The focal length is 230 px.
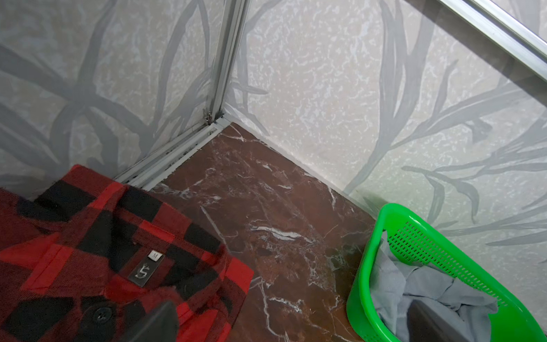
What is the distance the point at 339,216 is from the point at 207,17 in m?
0.446

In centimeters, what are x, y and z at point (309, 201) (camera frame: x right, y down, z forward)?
(8.2, 6.3, 50.8)

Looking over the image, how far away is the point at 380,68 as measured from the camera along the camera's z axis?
42.7 cm

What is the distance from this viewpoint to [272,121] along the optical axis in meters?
0.580

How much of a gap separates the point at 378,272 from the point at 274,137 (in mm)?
386

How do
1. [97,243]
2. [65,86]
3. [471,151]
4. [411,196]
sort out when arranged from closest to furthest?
[97,243], [65,86], [471,151], [411,196]

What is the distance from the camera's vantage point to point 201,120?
0.601 m

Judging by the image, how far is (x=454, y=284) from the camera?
37.8 cm

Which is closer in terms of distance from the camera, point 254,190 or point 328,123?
point 254,190

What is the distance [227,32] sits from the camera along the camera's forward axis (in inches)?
19.03

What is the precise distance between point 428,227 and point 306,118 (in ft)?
1.113

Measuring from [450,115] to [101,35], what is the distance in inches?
21.57

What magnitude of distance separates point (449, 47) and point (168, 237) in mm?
496

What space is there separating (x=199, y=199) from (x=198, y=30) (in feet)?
0.909

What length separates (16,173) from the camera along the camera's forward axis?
28.7 centimetres

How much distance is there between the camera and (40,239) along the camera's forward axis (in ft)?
0.734

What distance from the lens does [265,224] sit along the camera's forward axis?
0.431 meters

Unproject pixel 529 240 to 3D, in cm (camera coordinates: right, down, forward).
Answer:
(57.6, 14.6, 46.9)

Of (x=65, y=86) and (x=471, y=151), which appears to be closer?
(x=65, y=86)

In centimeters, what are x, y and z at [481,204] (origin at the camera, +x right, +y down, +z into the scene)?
(46.2, 7.0, 47.5)

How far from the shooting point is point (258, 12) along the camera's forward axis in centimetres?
46.5

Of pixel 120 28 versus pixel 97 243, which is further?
pixel 120 28

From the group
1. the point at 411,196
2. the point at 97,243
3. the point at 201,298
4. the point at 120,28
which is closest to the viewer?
the point at 97,243
